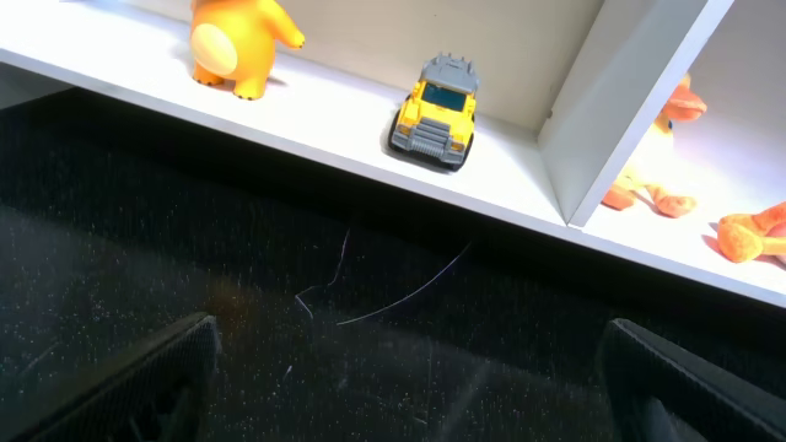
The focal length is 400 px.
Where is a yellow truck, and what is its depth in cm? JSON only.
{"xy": [432, 129], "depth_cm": 29.2}
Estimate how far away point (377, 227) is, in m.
0.394
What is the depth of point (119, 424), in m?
0.067
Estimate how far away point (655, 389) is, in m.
0.075
